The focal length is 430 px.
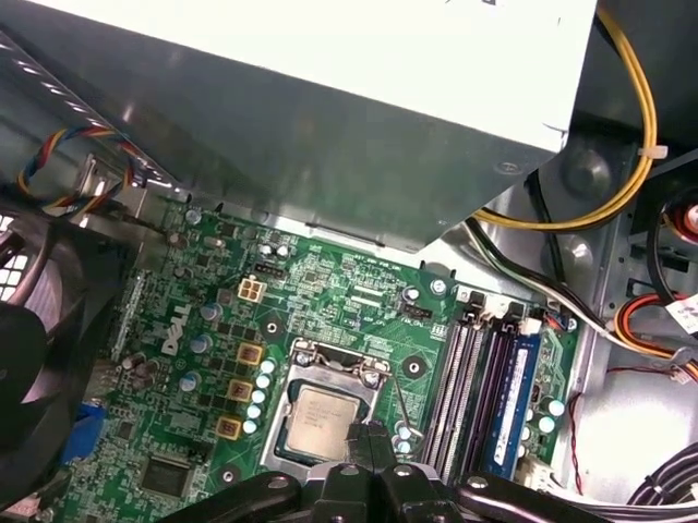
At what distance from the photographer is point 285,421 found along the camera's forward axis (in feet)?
0.688

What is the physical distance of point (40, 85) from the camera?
5.11 inches

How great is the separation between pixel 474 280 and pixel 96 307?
0.181 meters

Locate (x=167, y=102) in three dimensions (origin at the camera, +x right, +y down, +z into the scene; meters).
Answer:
(-0.051, -0.046, 0.119)

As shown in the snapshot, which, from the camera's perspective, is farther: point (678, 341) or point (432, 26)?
point (678, 341)

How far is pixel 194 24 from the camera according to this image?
0.285ft

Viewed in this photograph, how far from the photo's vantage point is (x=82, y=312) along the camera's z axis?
16.0 cm

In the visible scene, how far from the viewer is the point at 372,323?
0.223m

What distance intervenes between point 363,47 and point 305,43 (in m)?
0.012

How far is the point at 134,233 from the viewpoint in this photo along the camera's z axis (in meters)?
0.192

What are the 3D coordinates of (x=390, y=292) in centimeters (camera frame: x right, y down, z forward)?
(2.2, 1.3, 22.5)

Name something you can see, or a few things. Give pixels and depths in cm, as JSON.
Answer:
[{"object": "cpu", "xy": [317, 418], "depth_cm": 21.1}]

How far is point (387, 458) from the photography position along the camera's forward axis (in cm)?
12.4

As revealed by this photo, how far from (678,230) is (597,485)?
141 mm

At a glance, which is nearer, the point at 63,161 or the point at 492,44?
the point at 492,44

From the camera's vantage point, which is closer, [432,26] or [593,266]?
[432,26]

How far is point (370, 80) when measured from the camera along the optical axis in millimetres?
87

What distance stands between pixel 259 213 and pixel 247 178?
58 mm
